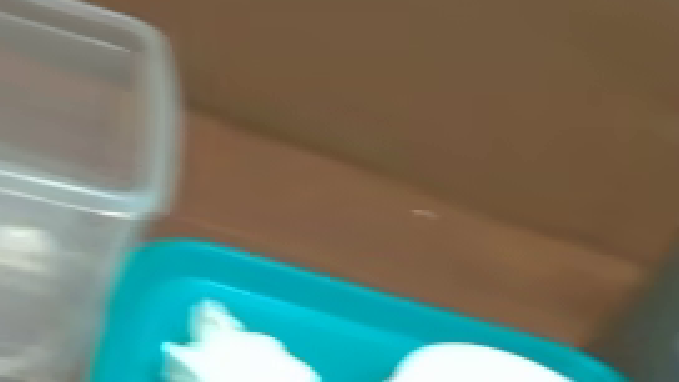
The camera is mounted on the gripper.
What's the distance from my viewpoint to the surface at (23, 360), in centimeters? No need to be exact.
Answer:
30 cm
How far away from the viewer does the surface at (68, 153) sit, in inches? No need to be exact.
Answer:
17 in
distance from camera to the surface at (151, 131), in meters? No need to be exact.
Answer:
0.32 m
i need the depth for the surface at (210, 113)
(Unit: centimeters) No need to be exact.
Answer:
62 cm
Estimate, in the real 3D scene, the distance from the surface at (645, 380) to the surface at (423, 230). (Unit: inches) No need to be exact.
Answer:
7 in
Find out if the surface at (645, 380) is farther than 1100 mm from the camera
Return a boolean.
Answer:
False
